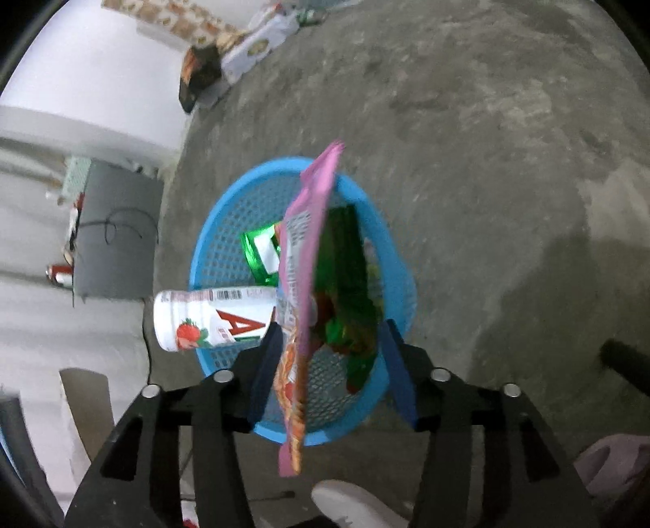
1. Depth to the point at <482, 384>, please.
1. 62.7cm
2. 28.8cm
2.
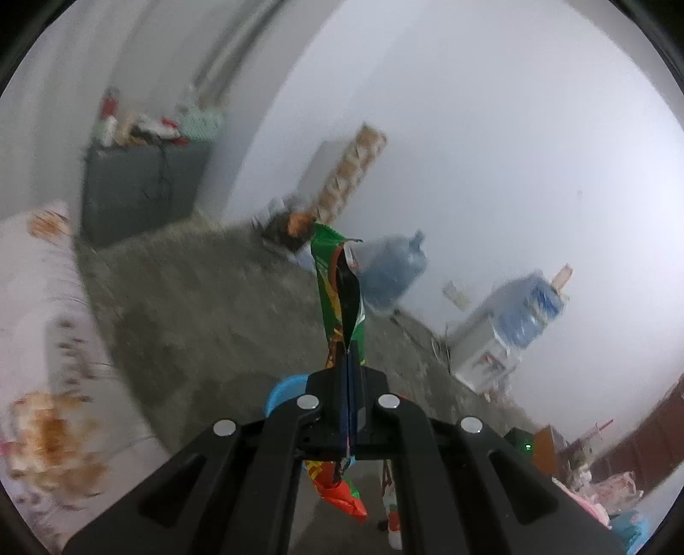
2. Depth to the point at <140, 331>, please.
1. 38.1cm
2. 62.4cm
2.
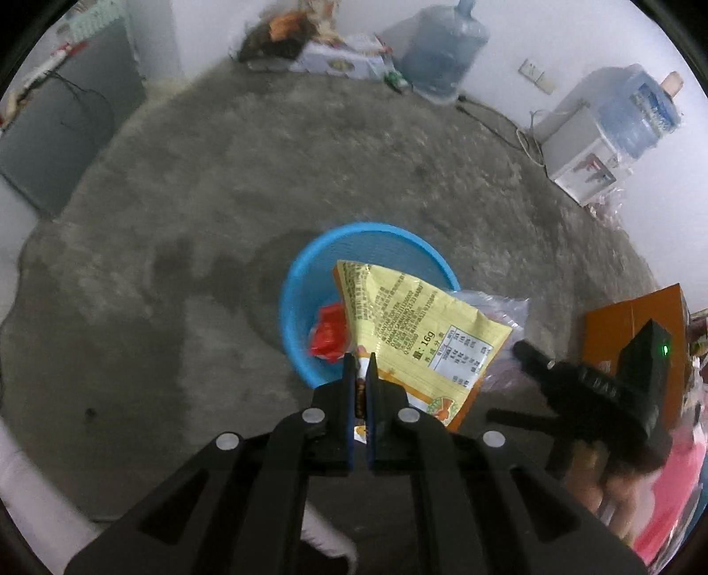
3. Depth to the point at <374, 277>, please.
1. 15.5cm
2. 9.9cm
1.
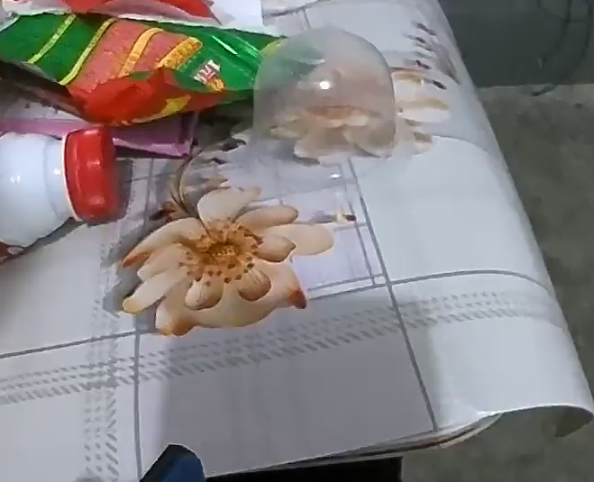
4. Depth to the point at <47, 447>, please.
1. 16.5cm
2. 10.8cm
1.
